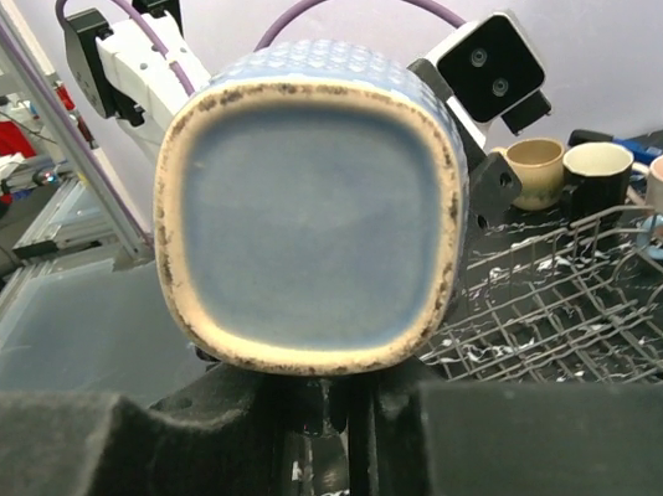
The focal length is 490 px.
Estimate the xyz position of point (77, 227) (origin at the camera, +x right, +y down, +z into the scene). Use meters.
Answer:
(-0.528, -0.042, 1.038)

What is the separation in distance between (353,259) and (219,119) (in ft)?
0.102

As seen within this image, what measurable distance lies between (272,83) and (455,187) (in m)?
0.033

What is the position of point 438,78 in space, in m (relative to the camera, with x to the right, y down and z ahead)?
(0.050, -0.079, 0.225)

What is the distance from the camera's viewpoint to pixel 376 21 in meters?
0.744

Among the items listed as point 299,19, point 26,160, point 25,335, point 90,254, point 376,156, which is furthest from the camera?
point 26,160

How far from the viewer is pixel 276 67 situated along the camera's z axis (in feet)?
0.260

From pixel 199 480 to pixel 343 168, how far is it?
0.049 metres

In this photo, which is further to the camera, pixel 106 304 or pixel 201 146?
pixel 106 304

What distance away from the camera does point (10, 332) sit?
0.849 meters

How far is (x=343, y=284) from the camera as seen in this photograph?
0.275ft

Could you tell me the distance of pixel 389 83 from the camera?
76mm

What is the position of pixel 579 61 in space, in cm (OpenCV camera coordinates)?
(41.2, -31.1, 79.2)

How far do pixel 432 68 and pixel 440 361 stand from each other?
41.6 cm

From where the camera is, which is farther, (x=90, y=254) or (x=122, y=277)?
(x=90, y=254)

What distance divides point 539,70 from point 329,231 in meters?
0.205

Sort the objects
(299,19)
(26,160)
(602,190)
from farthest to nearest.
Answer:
(26,160), (299,19), (602,190)

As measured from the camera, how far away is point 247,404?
71 millimetres

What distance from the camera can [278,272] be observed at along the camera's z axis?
0.084 meters

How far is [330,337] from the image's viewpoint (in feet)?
0.282

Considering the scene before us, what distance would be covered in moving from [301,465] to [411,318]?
1.590 feet

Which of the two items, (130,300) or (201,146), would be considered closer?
(201,146)

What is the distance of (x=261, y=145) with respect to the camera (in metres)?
0.078
